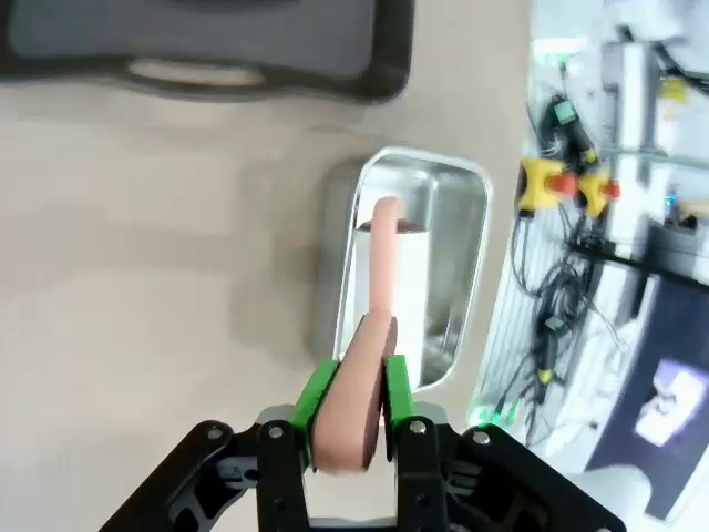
closer to viewer the surface at 287,114 vs the surface at 289,399: surface at 287,114
the surface at 247,497 vs the surface at 650,417 farther: surface at 650,417
the tin at 443,256 distance from viewpoint (inches): 14
closer to camera (the surface at 391,133 vs the surface at 144,210): surface at 144,210
the surface at 444,360 z-depth (inches): 13
